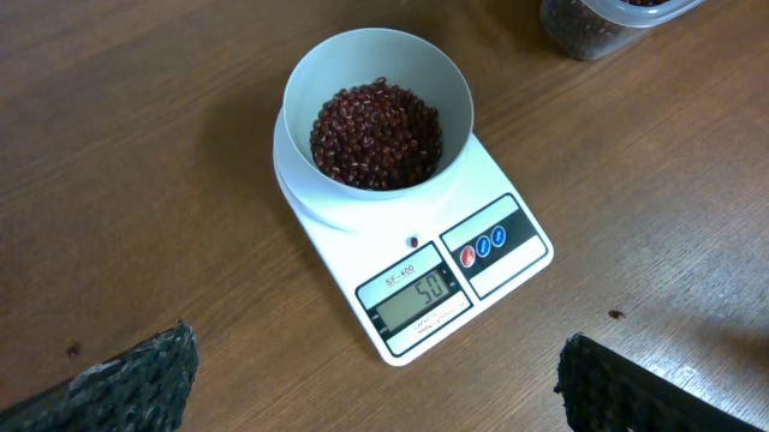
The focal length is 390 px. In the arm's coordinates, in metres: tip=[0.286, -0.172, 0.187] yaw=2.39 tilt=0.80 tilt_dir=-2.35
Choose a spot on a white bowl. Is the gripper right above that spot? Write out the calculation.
White bowl: at (364, 54)
Where the gripper would land: (374, 355)
Offset right in the picture ≈ -0.012 m
Offset up in the picture ≈ 0.201 m
Picture right, in the arm's axes = (cos(yaw), sin(yaw)) = (cos(2.39), sin(2.39)) = (-0.731, 0.683)
Picture up, in the arm's axes = (-sin(yaw), cos(yaw)) = (-0.683, -0.731)
Move = offset right × picture right + offset up × picture up = -0.012 × (-0.731, 0.683) + 0.201 × (-0.683, -0.731) = (-0.129, -0.155) m
Goal = tip + move = (0.286, -0.172) + (-0.129, -0.155) = (0.157, -0.327) m
Distance to move = √((-0.129)² + (-0.155)²) = 0.202 m
Lined up (within 0.02 m)? 0.202 ≥ 0.02, so no
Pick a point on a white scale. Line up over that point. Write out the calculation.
White scale: at (421, 288)
Where the gripper would land: (374, 355)
Offset right in the picture ≈ 0.032 m
Offset up in the picture ≈ 0.046 m
Picture right, in the arm's axes = (cos(yaw), sin(yaw)) = (cos(2.39), sin(2.39)) = (-0.731, 0.683)
Picture up, in the arm's axes = (-sin(yaw), cos(yaw)) = (-0.683, -0.731)
Move = offset right × picture right + offset up × picture up = 0.032 × (-0.731, 0.683) + 0.046 × (-0.683, -0.731) = (-0.055, -0.012) m
Goal = tip + move = (0.286, -0.172) + (-0.055, -0.012) = (0.231, -0.184) m
Distance to move = √((-0.055)² + (-0.012)²) = 0.056 m
Lined up before the move (within 0.02 m)? 0.056 ≥ 0.02, so no
